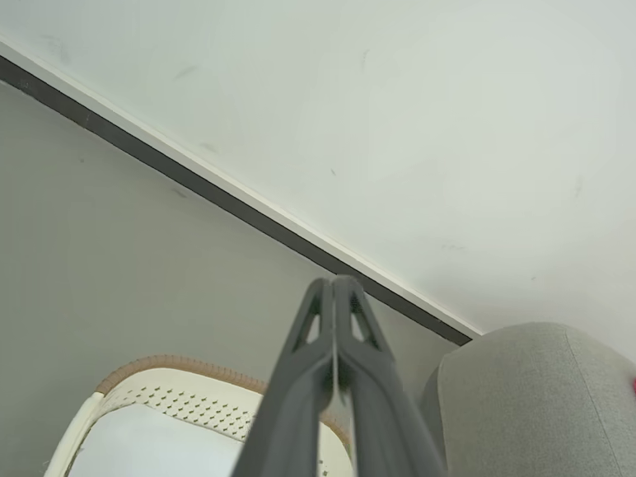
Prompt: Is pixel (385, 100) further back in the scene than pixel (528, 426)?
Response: Yep.

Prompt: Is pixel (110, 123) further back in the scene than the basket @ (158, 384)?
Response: Yep.

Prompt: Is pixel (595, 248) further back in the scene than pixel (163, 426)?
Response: Yep.

